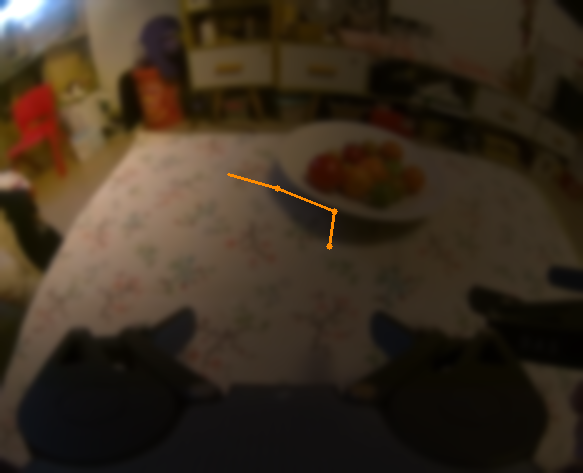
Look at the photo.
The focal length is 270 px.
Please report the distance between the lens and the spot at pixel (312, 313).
22.2cm.

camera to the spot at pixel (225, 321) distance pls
21.7cm.

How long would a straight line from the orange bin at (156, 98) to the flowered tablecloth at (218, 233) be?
119.5cm.

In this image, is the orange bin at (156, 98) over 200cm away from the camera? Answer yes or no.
No.

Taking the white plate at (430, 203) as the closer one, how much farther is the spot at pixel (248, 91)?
80.0cm.

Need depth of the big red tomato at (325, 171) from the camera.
25.8cm.

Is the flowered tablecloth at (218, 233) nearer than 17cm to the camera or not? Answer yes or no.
No.

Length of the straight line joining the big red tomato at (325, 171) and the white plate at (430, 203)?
12.0cm.

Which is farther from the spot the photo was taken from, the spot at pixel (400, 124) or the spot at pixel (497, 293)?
The spot at pixel (400, 124).

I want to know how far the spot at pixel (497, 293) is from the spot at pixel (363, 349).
11.2cm.

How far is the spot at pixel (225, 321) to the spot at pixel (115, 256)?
15.1cm.

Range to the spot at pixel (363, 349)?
20.0cm.

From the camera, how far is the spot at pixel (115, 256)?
25.7cm.

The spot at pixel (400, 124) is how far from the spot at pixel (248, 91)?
70.3cm.

